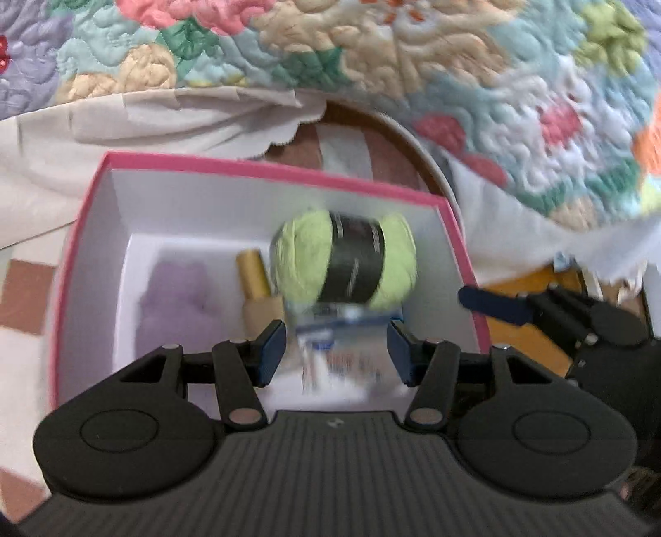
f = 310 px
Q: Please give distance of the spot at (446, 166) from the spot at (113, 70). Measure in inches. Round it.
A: roughly 12 in
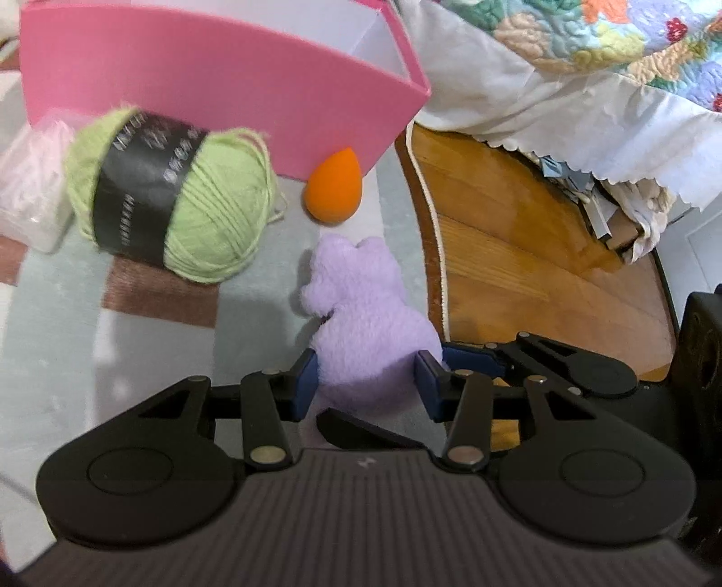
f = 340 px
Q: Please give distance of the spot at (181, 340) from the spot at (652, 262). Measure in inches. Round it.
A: roughly 70 in
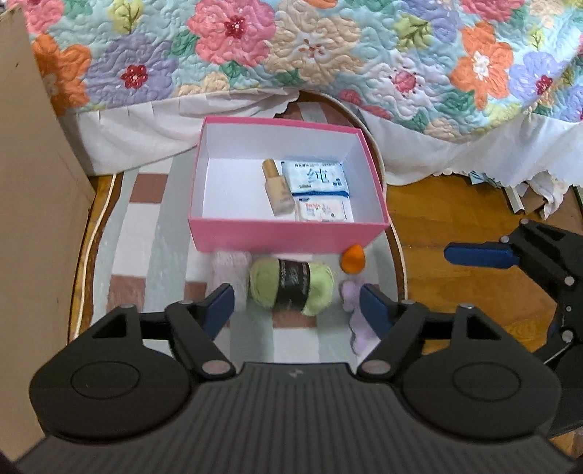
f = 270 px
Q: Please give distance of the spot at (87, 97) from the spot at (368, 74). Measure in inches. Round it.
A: roughly 18 in
